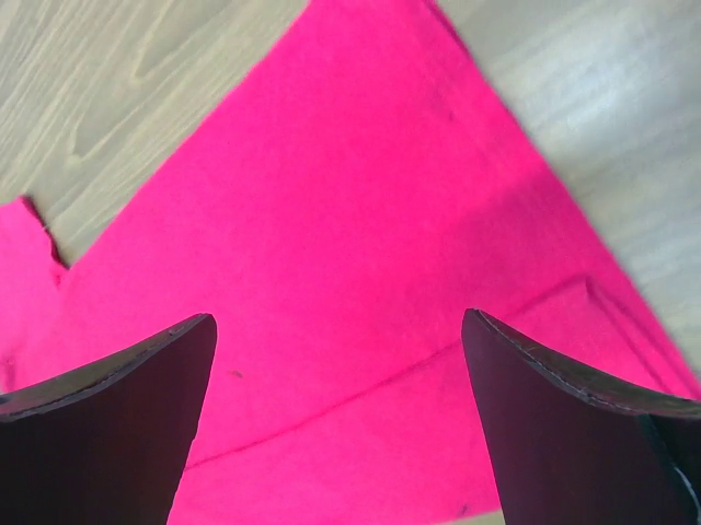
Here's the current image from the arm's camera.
(1) Distance from the end of the fingers to the red cloth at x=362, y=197, please. Use meters. Reply in plain English.
Solution: Approximately 0.140 metres.
